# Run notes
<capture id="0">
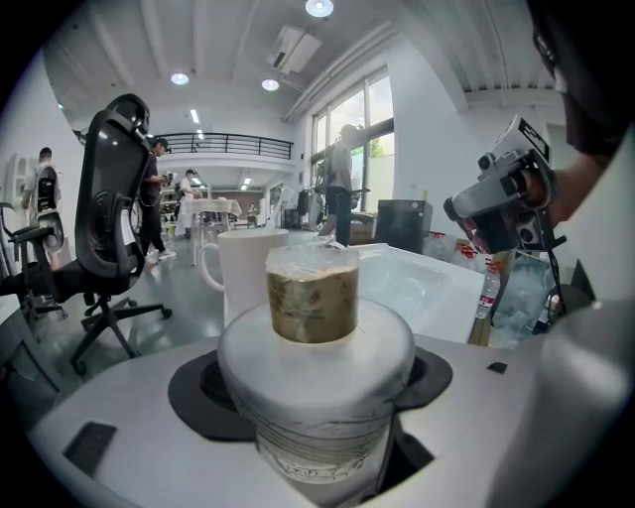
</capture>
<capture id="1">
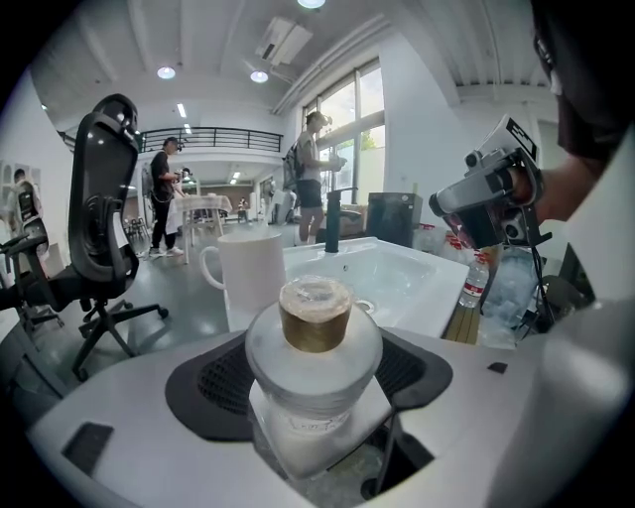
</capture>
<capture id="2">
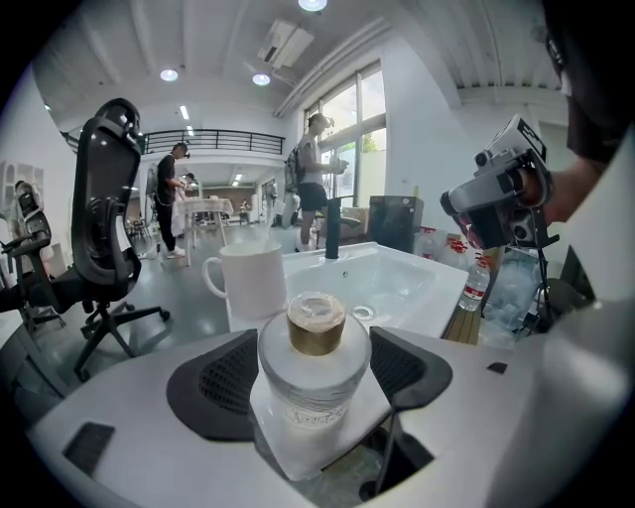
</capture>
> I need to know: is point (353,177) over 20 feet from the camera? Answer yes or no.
No.
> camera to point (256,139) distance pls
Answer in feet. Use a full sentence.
The distance between the lens and point (256,139) is 14.8 feet.
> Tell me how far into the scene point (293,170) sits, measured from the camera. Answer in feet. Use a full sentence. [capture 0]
Point (293,170) sits 17.5 feet from the camera.
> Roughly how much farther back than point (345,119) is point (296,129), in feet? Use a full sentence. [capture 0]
The distance from the camera to point (296,129) exceeds that to point (345,119) by 4.8 feet.
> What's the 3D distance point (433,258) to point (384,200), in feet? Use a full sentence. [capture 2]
distance from point (433,258) to point (384,200) is roughly 2.9 feet
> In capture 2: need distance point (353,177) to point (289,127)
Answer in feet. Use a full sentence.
In the real scene, point (353,177) and point (289,127) are separated by 12.0 feet, point to point.
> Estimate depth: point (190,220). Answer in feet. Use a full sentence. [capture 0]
The range from the camera to point (190,220) is 4.3 feet.
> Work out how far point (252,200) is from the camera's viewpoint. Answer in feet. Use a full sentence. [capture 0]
Point (252,200) has a depth from the camera of 20.9 feet.
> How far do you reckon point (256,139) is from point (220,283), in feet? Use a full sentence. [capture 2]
A straight line from point (256,139) to point (220,283) would be 19.1 feet long.
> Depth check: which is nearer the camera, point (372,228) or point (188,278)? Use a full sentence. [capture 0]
Looking at point (372,228) and point (188,278), the camera sits closer to point (188,278).
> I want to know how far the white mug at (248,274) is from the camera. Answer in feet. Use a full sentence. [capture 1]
The white mug at (248,274) appears at a camera distance of 0.5 feet.
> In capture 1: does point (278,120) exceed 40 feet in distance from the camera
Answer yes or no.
No.
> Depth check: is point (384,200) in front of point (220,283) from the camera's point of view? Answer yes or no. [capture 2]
No.
